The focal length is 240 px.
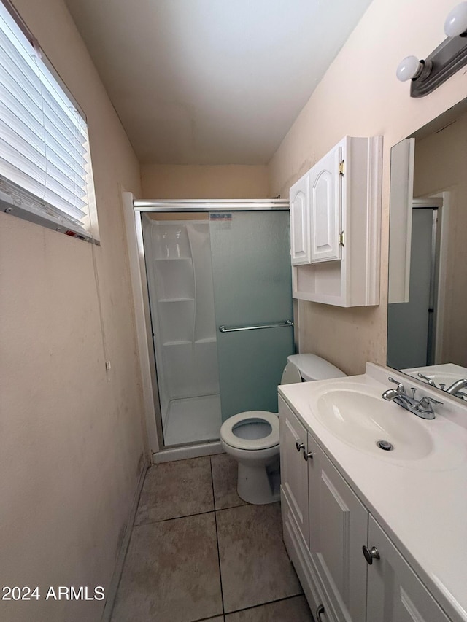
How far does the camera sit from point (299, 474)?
983mm

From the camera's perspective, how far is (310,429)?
852 mm

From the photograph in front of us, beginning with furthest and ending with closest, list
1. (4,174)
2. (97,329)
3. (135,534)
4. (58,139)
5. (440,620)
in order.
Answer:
(135,534) → (97,329) → (58,139) → (4,174) → (440,620)

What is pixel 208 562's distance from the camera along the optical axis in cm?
118

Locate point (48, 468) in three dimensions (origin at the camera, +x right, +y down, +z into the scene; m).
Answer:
(-0.52, 0.44, 0.69)

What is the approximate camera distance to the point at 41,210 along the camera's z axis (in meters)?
0.72

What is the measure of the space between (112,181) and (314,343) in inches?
66.0

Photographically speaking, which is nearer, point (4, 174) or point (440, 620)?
point (440, 620)

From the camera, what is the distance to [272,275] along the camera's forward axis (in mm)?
1929

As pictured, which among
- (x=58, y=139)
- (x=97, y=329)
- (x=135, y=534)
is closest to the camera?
(x=58, y=139)

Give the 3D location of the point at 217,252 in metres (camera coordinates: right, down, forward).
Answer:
(-0.12, -0.44, 1.83)

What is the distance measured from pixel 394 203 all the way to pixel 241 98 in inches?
46.6

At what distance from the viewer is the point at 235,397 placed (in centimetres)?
201

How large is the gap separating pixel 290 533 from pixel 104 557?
2.63 ft

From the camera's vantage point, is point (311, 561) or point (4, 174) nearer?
point (4, 174)

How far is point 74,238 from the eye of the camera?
0.95 metres

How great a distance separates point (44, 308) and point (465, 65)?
4.70ft

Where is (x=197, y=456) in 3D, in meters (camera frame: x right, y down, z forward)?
(-0.28, 1.15, 1.92)

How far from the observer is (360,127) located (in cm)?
114

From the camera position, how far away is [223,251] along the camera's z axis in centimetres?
184

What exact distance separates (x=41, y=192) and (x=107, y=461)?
1120 millimetres

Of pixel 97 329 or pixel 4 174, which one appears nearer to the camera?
pixel 4 174

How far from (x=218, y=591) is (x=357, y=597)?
76 cm
